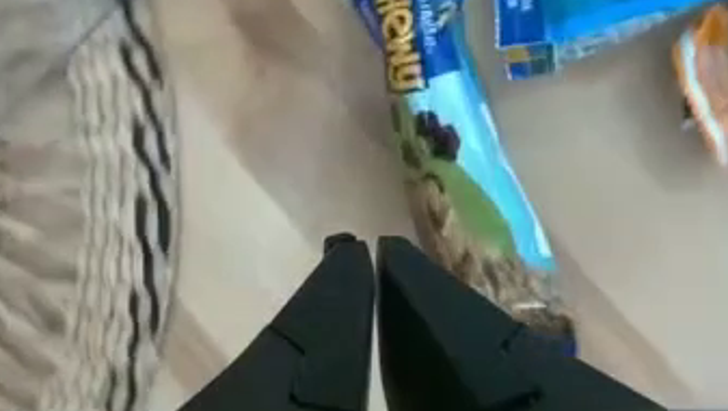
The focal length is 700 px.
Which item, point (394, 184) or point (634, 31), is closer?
point (634, 31)

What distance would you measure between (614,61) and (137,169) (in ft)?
0.47

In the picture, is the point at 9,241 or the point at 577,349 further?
the point at 9,241

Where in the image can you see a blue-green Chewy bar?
(448, 139)

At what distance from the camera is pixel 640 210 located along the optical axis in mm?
196

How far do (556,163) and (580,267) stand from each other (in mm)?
29

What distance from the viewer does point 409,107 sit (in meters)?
0.18

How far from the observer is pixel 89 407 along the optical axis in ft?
0.73

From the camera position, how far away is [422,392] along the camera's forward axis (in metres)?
0.08

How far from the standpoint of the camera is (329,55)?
20.4 centimetres

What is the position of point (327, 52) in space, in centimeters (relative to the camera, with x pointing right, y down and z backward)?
(-1.1, -4.5, -20.4)

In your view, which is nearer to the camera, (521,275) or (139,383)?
(521,275)

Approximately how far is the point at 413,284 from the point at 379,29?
10.9cm

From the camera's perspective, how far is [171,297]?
0.719ft

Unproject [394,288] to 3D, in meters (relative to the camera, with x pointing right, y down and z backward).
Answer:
(0.004, 0.010, -0.090)

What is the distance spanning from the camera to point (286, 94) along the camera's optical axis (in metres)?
0.21

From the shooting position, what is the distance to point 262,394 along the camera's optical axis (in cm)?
6.2

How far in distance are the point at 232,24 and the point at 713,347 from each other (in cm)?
16.2
